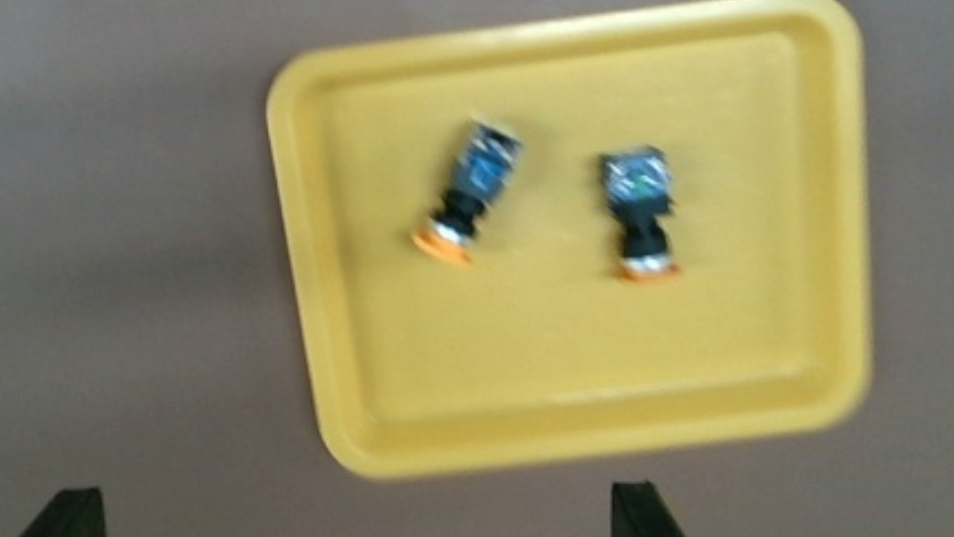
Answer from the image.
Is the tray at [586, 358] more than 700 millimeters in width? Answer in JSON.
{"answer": false}

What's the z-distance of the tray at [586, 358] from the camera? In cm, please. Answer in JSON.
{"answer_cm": 54.4}

